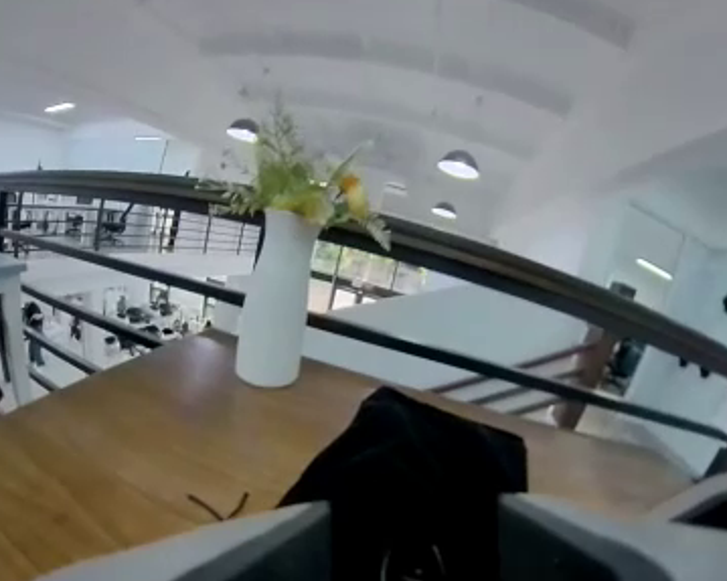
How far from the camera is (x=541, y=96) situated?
3194mm

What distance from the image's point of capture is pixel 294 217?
1.365 ft

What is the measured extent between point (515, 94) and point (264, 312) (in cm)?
438.1

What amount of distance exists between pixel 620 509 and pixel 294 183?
24.68 inches

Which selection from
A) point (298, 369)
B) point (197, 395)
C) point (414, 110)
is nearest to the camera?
point (197, 395)

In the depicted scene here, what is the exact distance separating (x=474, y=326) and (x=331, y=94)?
4.422 meters

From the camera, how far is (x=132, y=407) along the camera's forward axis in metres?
0.301

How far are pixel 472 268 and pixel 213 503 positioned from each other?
1.885ft

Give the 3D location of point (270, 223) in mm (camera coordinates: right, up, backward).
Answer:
(-124, 91, -413)

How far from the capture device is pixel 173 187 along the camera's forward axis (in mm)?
709

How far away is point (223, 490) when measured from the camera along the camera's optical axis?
0.224 m

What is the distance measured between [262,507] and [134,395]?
9.08 inches

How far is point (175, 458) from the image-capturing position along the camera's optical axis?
248 millimetres

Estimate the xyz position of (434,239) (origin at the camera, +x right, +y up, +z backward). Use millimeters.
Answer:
(140, 104, -607)

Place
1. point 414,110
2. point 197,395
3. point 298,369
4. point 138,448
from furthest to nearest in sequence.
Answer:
point 414,110 → point 298,369 → point 197,395 → point 138,448

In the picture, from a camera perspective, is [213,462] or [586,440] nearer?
[213,462]

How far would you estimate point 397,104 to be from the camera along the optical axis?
442.3 cm

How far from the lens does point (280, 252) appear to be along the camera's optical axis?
420 mm

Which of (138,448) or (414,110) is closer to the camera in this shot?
(138,448)

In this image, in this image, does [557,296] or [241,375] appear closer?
[241,375]

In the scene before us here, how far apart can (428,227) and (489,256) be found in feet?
0.445

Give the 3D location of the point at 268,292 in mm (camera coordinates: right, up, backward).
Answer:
(-131, -1, -422)

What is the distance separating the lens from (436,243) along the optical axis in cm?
60.6
